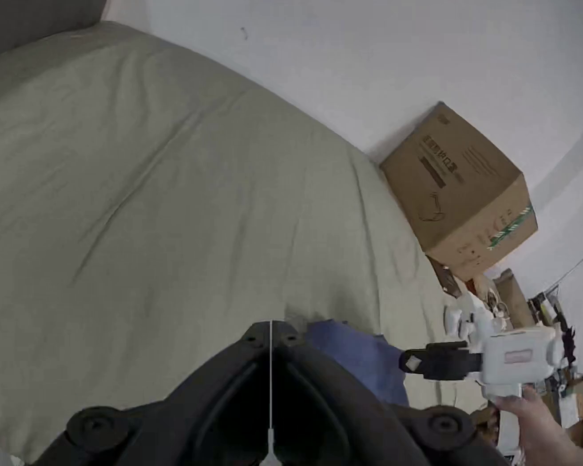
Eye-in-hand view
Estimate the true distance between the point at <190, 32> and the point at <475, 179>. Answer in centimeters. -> 124
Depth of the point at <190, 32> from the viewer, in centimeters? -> 72
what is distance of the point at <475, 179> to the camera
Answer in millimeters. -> 796
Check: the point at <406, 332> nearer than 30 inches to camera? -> Yes.
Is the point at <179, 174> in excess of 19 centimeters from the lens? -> Yes.
